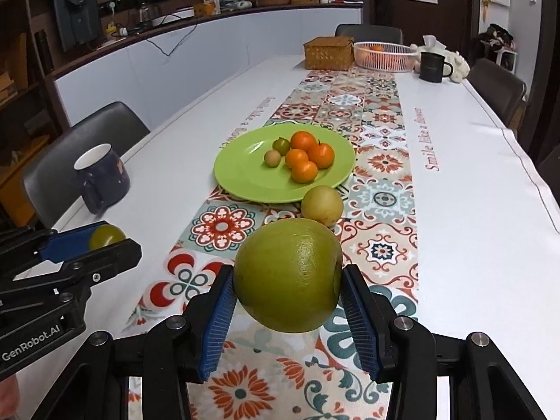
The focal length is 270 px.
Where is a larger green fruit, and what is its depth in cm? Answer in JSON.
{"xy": [288, 265], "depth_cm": 9.5}
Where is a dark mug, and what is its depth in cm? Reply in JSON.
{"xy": [104, 181], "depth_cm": 37.1}
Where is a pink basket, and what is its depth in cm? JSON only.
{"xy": [376, 55], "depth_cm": 82.8}
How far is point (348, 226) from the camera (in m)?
0.326
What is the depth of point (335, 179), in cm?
36.7
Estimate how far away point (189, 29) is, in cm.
125.1
